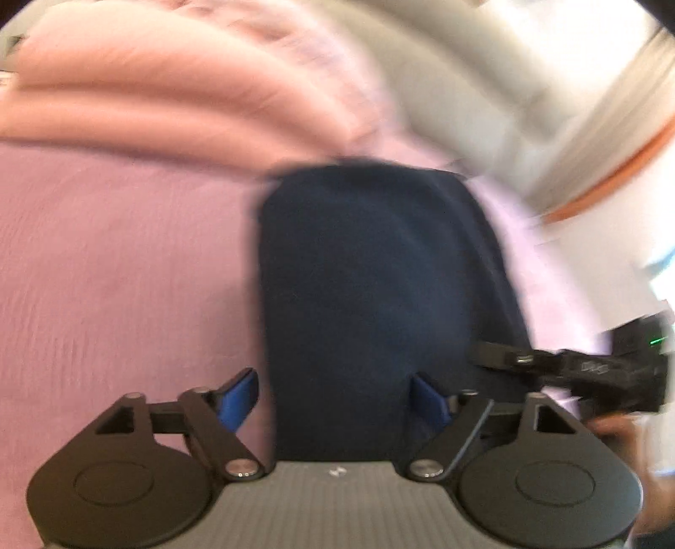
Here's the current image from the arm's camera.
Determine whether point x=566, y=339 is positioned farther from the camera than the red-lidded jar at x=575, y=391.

no red-lidded jar in this image

